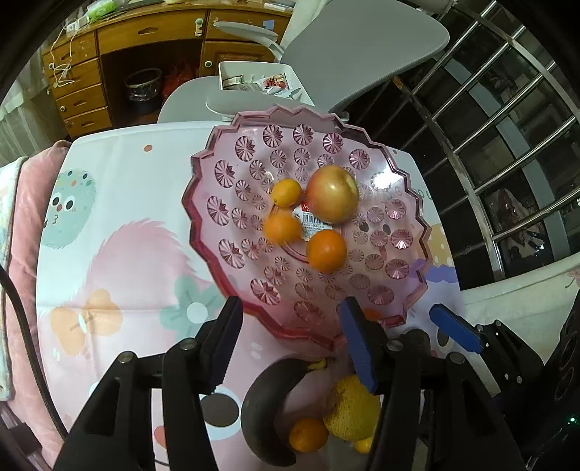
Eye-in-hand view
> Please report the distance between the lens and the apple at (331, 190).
22.1 cm
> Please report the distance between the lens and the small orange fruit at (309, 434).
15.4 cm
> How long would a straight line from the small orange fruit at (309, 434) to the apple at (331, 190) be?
24.4 cm
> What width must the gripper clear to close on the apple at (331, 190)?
6.1 cm
